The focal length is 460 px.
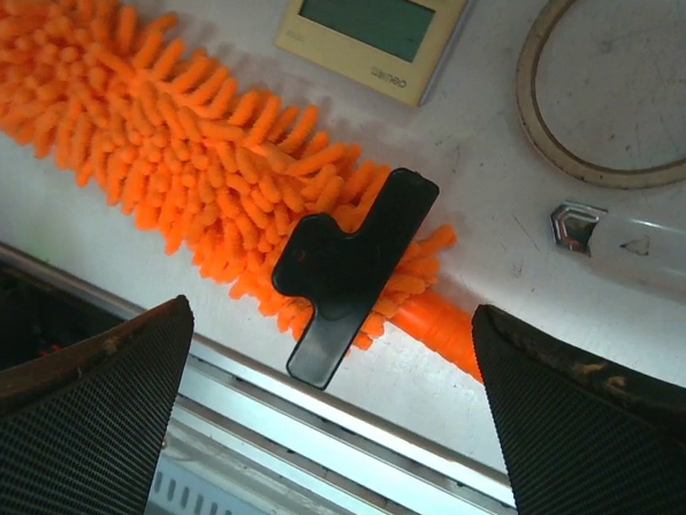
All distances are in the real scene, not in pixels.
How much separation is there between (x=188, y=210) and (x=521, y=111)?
0.158 meters

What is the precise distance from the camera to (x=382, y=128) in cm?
22.4

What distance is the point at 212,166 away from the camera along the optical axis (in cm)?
21.5

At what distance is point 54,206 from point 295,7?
0.672 ft

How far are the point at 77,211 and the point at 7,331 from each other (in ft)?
0.281

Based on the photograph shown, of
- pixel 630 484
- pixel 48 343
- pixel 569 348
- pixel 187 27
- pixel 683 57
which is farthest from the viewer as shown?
pixel 48 343

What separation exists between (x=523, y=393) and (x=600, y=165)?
0.433 ft

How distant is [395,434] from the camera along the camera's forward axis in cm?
25.1

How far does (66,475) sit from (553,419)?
0.096 meters

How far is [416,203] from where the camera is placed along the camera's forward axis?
0.182m

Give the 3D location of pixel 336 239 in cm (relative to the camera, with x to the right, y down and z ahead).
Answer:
(-0.3, -0.7, 18.5)

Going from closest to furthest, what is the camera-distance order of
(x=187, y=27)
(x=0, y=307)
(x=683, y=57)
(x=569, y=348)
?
(x=569, y=348) < (x=683, y=57) < (x=187, y=27) < (x=0, y=307)

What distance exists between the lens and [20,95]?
23.7 cm

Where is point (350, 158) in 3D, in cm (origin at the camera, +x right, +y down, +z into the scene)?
(0.3, -4.6, 21.1)

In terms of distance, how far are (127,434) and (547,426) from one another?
9.5 centimetres

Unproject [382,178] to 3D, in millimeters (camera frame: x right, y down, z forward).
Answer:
(17, -35, 202)

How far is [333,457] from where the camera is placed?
10.40 inches

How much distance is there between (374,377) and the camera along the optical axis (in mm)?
248

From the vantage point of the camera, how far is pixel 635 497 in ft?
0.232

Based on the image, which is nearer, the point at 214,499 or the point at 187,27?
the point at 187,27

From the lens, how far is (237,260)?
21.6cm

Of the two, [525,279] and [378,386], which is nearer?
[525,279]
